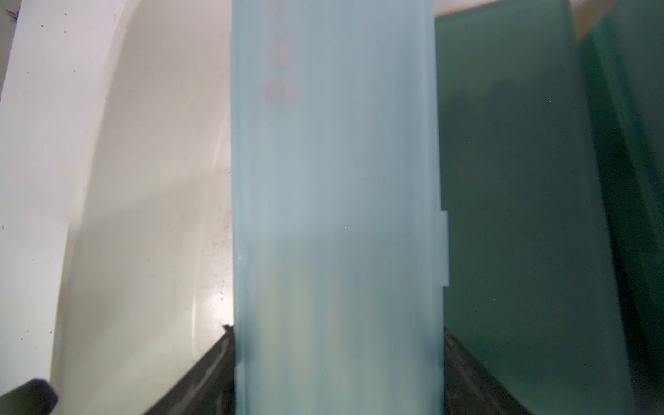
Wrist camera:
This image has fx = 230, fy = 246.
Operator: distance camera the surface at column 202, row 398
No need to be exact.
Robot: 0.07 m
Operator: Compute the depth of the surface at column 556, row 140 in camera coordinates. No need to be exact.
Robot: 0.10 m
Operator: How far do you reckon the surface at column 152, row 289 is from the surface at column 556, row 140? No need to be exact.
Robot: 0.23 m
Operator: Compare the depth of the surface at column 457, row 266 and the surface at column 152, row 289. Which is farther?
Robot: the surface at column 152, row 289
Operator: Find the distance between the surface at column 202, row 398 and the surface at column 152, row 118. No need to be exact.
Robot: 0.14 m
Operator: Is the surface at column 341, row 136 further away from the camera than the surface at column 152, row 118?
Robot: nope
Operator: Say the depth of the surface at column 559, row 349. No need to be exact.
Robot: 0.09 m
